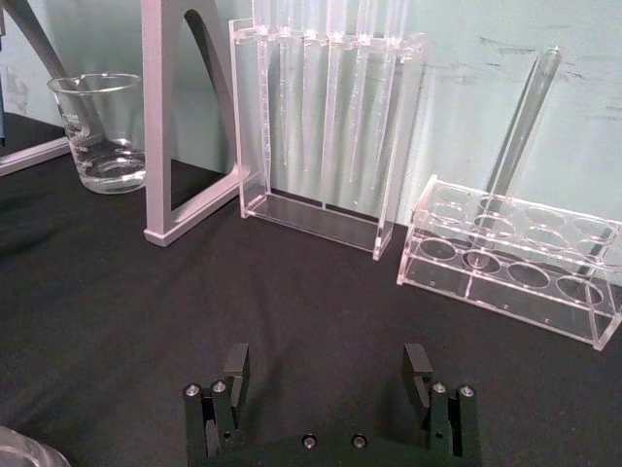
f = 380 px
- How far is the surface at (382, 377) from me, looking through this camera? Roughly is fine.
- 250 millimetres
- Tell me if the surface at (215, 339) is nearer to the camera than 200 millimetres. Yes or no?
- no
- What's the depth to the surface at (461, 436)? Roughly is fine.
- 121 millimetres
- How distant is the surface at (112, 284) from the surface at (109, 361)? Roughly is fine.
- 81 millimetres
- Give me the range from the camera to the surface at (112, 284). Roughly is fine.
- 314 millimetres
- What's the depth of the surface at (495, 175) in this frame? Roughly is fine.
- 342 millimetres
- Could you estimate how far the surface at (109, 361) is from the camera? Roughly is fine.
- 252 millimetres
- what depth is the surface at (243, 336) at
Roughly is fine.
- 275 millimetres
